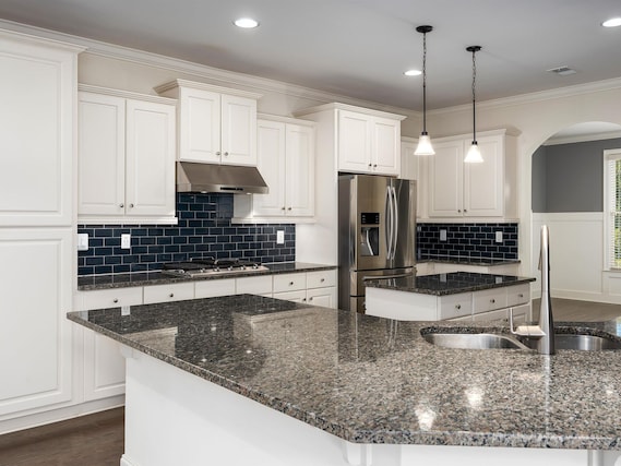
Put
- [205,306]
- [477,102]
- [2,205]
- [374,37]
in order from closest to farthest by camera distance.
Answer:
[205,306], [2,205], [374,37], [477,102]

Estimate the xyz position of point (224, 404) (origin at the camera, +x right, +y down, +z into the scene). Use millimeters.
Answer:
(-301, 599, 1892)

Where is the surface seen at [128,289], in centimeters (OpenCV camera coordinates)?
(-124, 39, 370)

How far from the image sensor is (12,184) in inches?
128

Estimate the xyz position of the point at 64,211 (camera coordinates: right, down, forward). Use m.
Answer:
(-1.57, -0.14, 3.46)

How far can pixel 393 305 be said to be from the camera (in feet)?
11.9

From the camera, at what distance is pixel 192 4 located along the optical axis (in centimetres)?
337

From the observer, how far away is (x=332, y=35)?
3.92m

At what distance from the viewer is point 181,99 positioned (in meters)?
4.20

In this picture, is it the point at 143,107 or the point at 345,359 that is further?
the point at 143,107

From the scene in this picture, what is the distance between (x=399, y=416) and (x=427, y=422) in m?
0.06

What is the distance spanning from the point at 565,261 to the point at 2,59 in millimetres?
8196

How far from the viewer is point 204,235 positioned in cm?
480

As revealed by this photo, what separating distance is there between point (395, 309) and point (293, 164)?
2019 mm

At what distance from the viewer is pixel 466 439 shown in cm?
107

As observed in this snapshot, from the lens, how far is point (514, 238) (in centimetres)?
589

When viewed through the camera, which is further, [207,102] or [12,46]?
[207,102]

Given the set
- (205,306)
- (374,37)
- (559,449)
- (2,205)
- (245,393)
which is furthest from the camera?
(374,37)

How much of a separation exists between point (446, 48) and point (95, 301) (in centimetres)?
318

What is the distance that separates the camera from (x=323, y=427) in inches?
45.7

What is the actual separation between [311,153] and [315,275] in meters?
1.21

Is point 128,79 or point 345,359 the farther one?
point 128,79

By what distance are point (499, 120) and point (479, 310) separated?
9.98 ft
